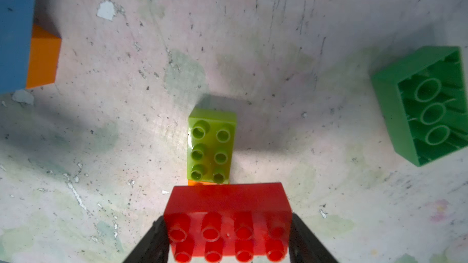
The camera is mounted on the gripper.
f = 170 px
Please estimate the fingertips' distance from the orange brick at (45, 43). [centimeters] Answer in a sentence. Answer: The orange brick at (45, 43) sits 14.9 cm from the gripper's fingertips.
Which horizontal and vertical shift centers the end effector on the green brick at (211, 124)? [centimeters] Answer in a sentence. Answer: To aim the arm at the green brick at (211, 124), jog it 0.8 cm left and 4.2 cm up.
